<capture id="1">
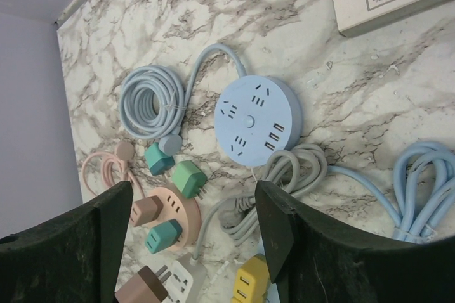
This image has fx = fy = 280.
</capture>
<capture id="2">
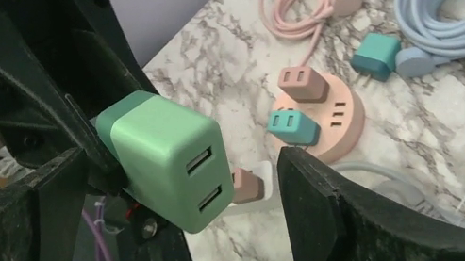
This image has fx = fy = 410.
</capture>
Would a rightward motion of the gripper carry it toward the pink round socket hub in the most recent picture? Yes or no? Yes.
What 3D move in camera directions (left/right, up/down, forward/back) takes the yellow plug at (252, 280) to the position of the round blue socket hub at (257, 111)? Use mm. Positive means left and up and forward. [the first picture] -9, +186, +23
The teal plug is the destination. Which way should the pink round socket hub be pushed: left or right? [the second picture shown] left
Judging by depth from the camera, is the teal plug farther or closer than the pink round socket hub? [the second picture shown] closer
